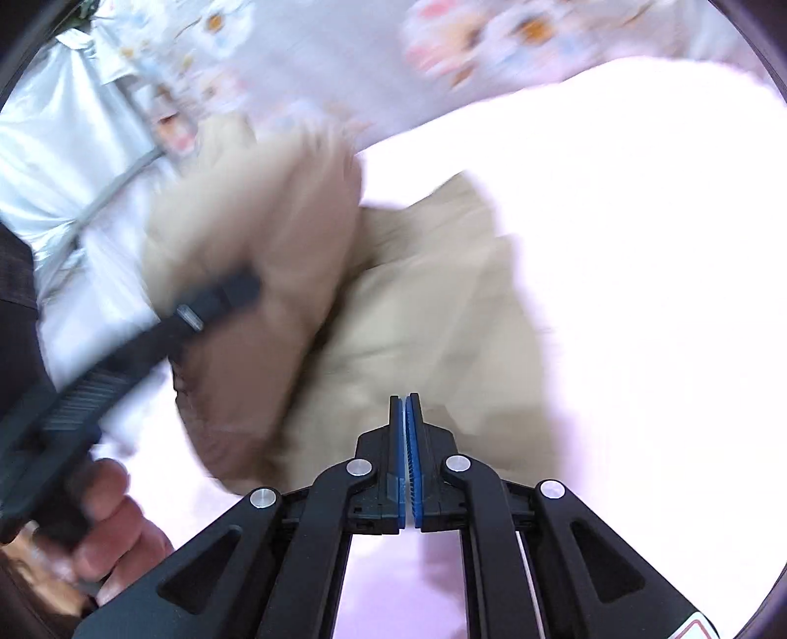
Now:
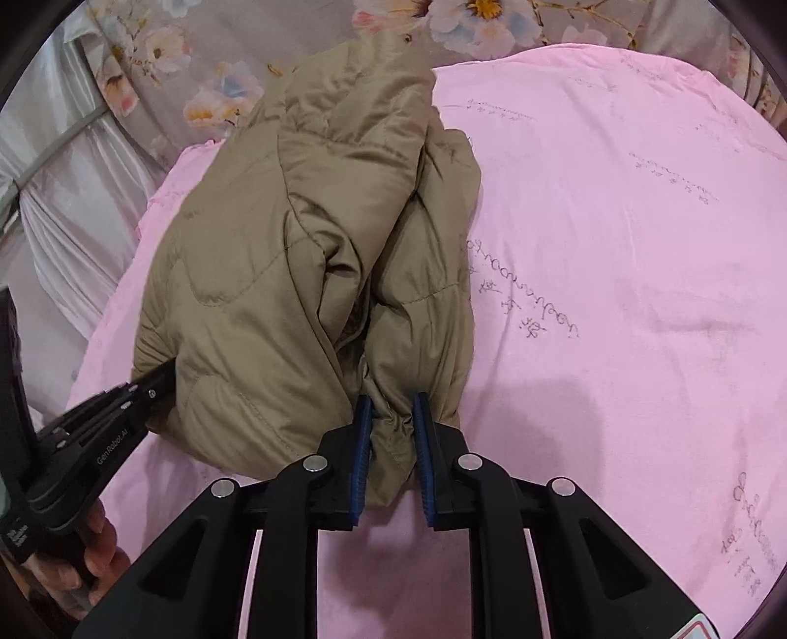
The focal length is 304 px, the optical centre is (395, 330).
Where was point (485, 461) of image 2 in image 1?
on the gripper
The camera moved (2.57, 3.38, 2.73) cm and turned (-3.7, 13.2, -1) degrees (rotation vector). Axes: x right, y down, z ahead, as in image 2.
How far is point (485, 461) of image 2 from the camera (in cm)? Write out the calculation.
In image 1: it moves with the camera, so can't triangulate
Depth by eye ≈ 7.7 cm
